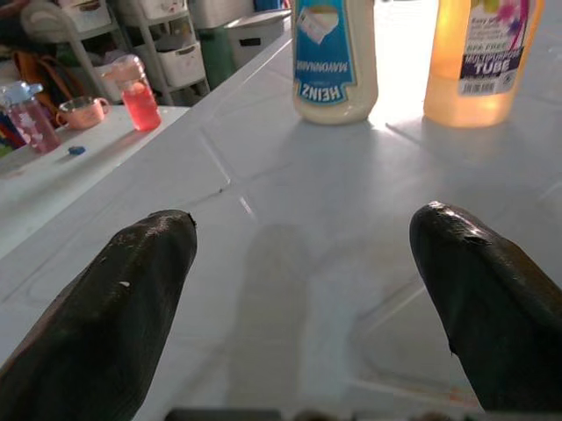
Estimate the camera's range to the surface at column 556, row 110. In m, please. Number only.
0.229
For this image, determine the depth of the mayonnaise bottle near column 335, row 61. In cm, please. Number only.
22.5
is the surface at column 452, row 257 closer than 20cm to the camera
Yep.
